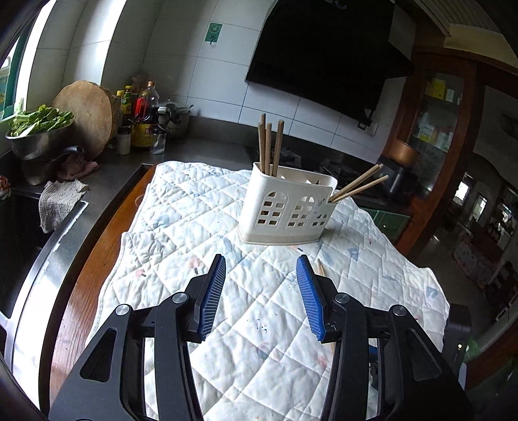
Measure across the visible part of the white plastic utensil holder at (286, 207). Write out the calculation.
Actual span ≈ 15.6 cm
Edges: (282, 244), (294, 168)
Span in the image = √((294 - 282)² + (244 - 168)²) = 77 px
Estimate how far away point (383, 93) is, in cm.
111.0
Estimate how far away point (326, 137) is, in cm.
125.4
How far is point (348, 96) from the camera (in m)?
1.038
